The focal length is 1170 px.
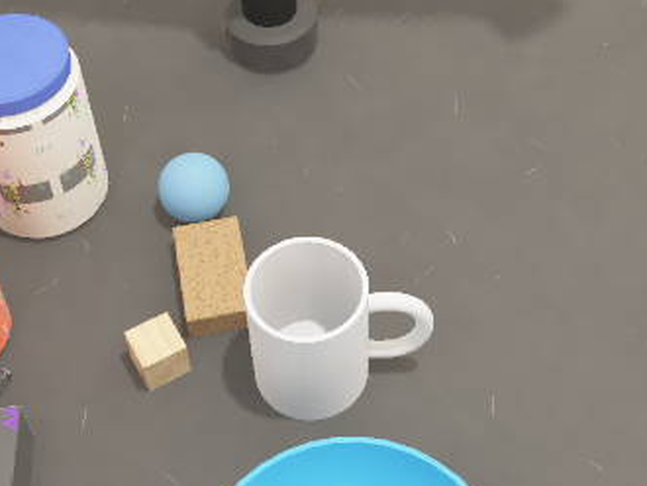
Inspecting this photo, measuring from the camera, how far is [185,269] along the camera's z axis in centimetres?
72.5

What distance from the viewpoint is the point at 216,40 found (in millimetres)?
869

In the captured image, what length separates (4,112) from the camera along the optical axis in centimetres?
66.7

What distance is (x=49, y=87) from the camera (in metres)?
0.67
